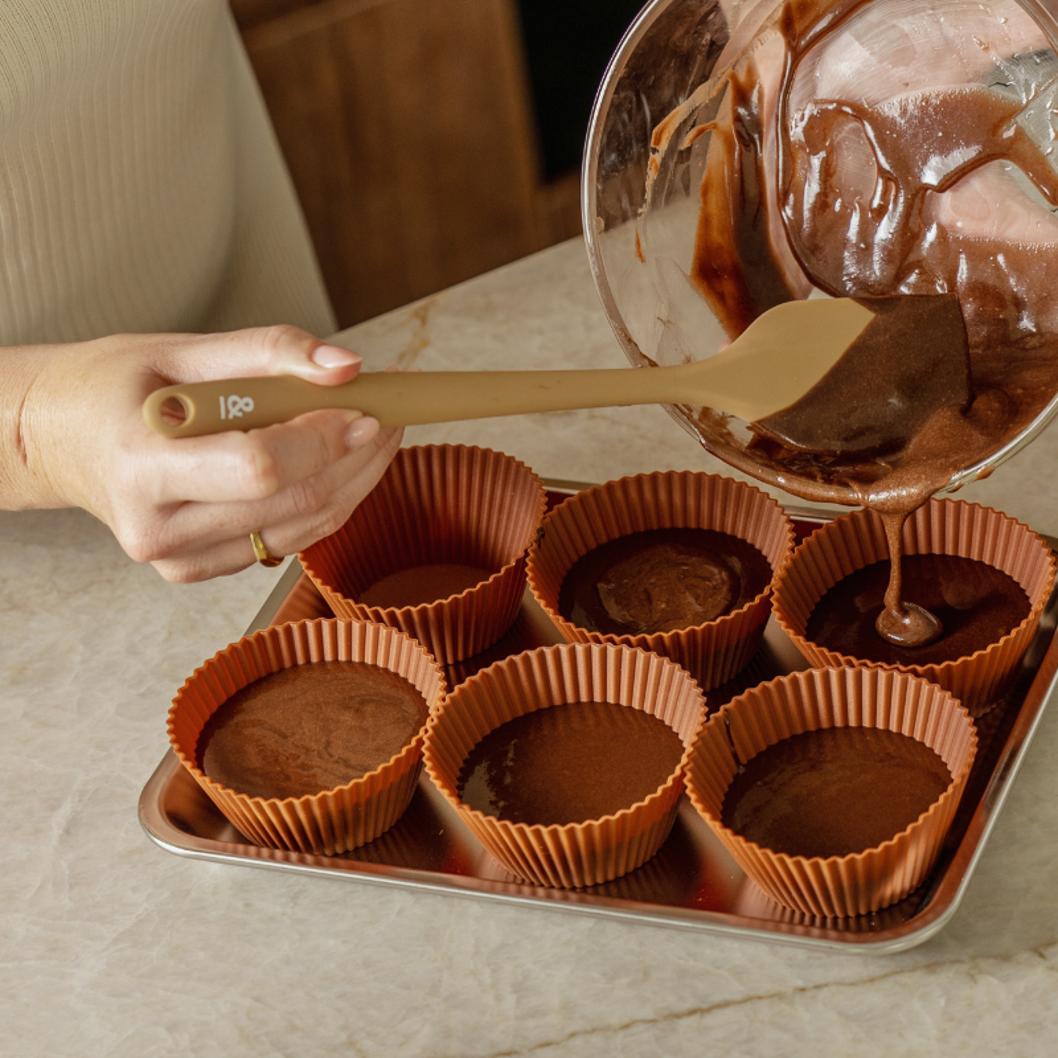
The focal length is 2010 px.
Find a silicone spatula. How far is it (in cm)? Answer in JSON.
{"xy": [487, 394], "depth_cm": 65.3}
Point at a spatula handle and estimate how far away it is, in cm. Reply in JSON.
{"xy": [405, 396], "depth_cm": 64.8}
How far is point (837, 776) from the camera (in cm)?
70.4
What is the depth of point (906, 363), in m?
0.70
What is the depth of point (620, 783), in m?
0.72
